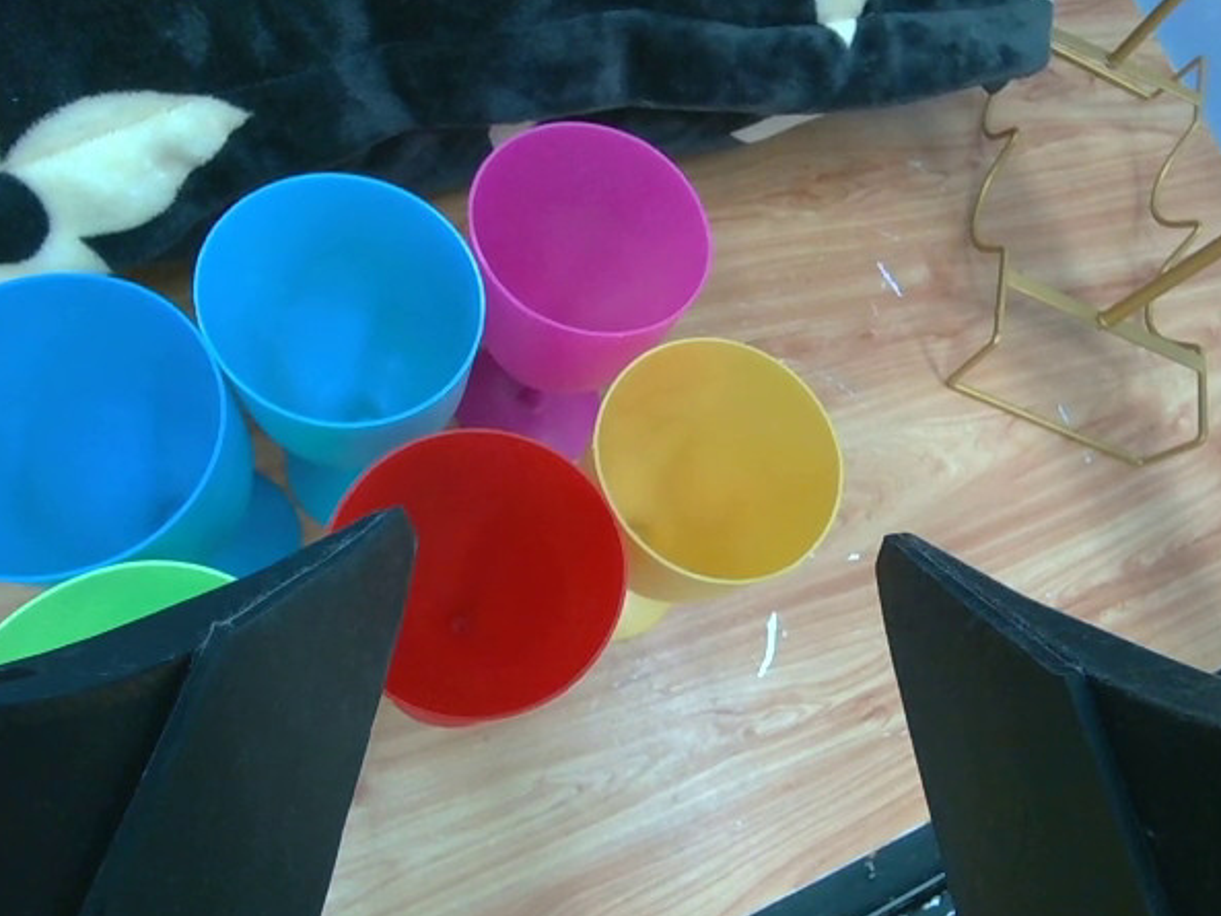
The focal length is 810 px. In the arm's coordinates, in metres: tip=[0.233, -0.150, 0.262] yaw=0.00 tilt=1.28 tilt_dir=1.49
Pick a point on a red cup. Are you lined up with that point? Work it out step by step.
Red cup: pixel (517, 583)
Where the gripper would land if lowered vertically: (546, 639)
Offset right in the image ≈ -0.008 m
Offset up in the image ≈ 0.025 m
Image right, in the arm's axes = (cos(yaw), sin(yaw)) = (cos(0.00), sin(0.00)) = (1.000, 0.000)
Image up, in the arm's axes = (-sin(yaw), cos(yaw)) = (0.000, 1.000)
Move = offset right · image right + offset up · image up = -0.008 · (1.000, 0.000) + 0.025 · (0.000, 1.000) = (-0.008, 0.025) m
New position = tip + move = (0.233, -0.150) + (-0.008, 0.025) = (0.225, -0.125) m
Distance to move = √((-0.008)² + 0.025²) = 0.026 m
Lined up (within 0.02 m)? 0.026 ≥ 0.02, so no
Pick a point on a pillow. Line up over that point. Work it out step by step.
Pillow: pixel (161, 79)
Where the gripper would land if lowered vertically: (546, 639)
Offset right in the image ≈ -0.146 m
Offset up in the image ≈ 0.170 m
Image right, in the arm's axes = (cos(yaw), sin(yaw)) = (cos(0.00), sin(0.00)) = (1.000, 0.000)
Image up, in the arm's axes = (-sin(yaw), cos(yaw)) = (0.000, 1.000)
Move = offset right · image right + offset up · image up = -0.146 · (1.000, 0.000) + 0.170 · (0.000, 1.000) = (-0.146, 0.170) m
New position = tip + move = (0.233, -0.150) + (-0.146, 0.170) = (0.087, 0.020) m
Distance to move = √((-0.146)² + 0.170²) = 0.224 m
Already lined up (within 0.02 m)? 0.224 ≥ 0.02, so no
